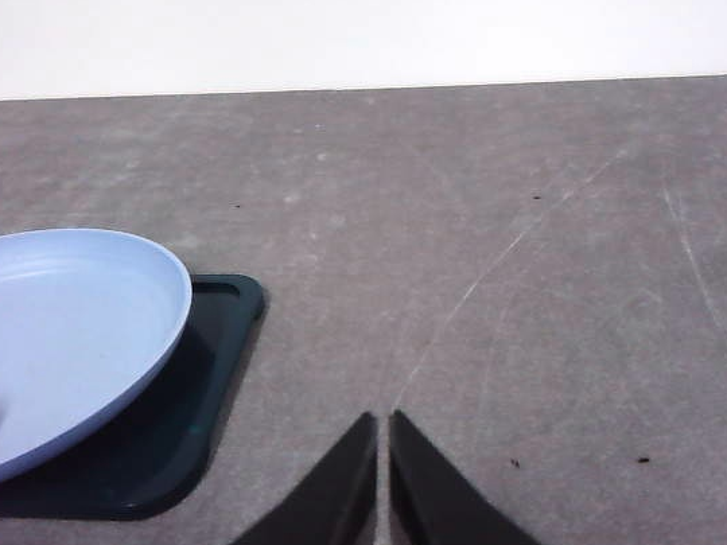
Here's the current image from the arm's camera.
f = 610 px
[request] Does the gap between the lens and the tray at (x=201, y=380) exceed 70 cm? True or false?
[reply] False.
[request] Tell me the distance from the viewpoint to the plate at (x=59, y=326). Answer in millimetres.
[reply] 334 mm.
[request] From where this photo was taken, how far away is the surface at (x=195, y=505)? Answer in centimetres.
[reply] 24.4 cm.
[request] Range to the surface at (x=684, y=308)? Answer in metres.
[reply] 0.332 m.
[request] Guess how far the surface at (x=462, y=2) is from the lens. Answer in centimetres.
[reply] 63.3 cm.
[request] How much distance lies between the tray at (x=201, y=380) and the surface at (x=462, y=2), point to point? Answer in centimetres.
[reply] 50.5 cm.
